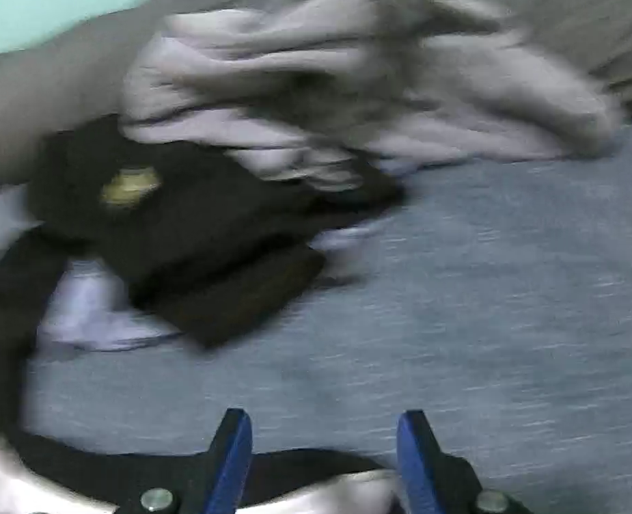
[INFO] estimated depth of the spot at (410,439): 9.8 cm.
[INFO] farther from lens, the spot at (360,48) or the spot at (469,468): The spot at (360,48).
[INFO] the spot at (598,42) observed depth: 33.8 cm.
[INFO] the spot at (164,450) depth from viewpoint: 19.5 cm.
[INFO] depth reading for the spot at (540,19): 35.6 cm.
